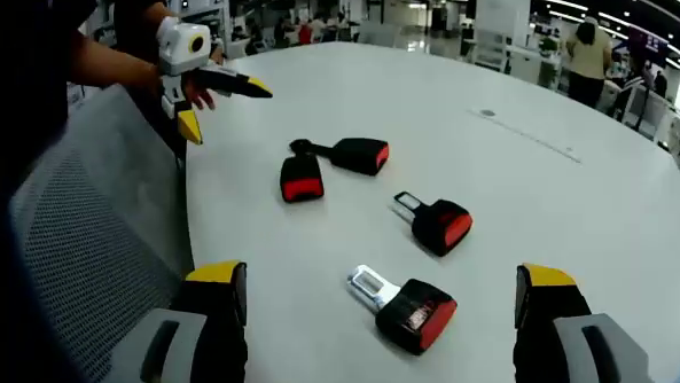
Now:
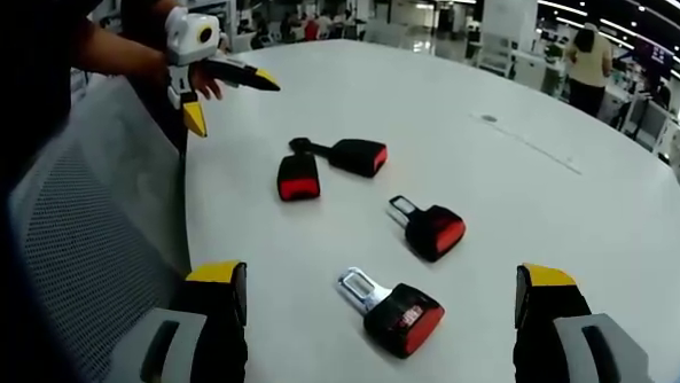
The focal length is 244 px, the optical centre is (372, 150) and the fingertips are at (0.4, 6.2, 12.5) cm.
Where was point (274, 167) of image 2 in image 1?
[276, 170]
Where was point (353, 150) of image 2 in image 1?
[355, 149]
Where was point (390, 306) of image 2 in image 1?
[402, 303]
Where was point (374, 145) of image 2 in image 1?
[375, 142]
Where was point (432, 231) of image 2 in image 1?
[440, 225]
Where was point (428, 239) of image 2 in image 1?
[435, 233]
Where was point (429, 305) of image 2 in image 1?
[441, 299]
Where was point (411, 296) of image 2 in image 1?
[422, 291]
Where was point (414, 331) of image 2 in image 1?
[427, 327]
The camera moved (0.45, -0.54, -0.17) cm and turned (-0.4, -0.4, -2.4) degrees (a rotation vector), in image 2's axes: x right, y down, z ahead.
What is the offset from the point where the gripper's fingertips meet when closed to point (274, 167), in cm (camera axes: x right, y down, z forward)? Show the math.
Same point in image 1: (276, 170)
Lens distortion: small
Without the rotation = (276, 170) rotated by (0.4, 0.4, 2.4) degrees = (277, 164)
Disparity in x = 277 - 274 = 3 px, too small to triangulate
Estimated depth ~ 33.8 cm
Right of the camera ~ -14.4 cm
Down from the camera ~ 2.6 cm
Offset = (right, down, depth) - fingertips = (-14.4, 2.6, 33.8) - (0.4, 6.2, 12.5) = (-14.8, -3.6, 21.3) cm
Between the fingers? no
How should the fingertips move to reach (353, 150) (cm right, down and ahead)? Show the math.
Same point in image 1: (355, 149)
Lens distortion: small
Without the rotation = (355, 149) rotated by (0.4, 0.4, 2.4) degrees = (357, 147)
Disparity in x = 357 - 353 = 4 px, too small to triangulate
Estimated depth ~ 33.6 cm
Right of the camera = (x - centre x) * depth / focal length = (353 - 372) * 33.6 / 244 = -2.6 cm
Down from the camera = (y - centre y) * depth / focal length = (150 - 150) * 33.6 / 244 = 0.0 cm
Offset = (right, down, depth) - fingertips = (-2.6, 0.0, 33.6) - (0.4, 6.2, 12.5) = (-3.0, -6.2, 21.1) cm
Between the fingers? no
